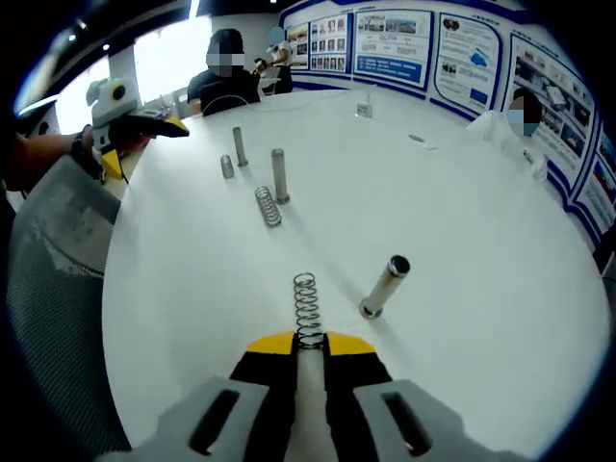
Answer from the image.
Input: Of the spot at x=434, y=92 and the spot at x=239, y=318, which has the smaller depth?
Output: The spot at x=239, y=318
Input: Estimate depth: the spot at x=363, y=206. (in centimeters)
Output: About 20.8 centimetres
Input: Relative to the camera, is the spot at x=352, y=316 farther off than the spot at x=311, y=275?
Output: No
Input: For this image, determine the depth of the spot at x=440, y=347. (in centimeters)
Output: About 11.0 centimetres
